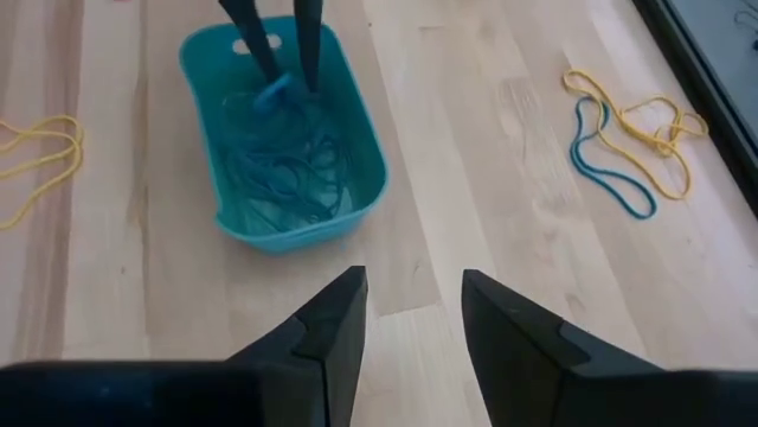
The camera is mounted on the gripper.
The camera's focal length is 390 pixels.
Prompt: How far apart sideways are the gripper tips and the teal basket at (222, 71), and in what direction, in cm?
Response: Left: 12.4 centimeters

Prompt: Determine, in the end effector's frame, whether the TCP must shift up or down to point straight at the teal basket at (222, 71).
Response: Up

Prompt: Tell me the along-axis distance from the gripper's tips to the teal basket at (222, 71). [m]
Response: 0.199 meters

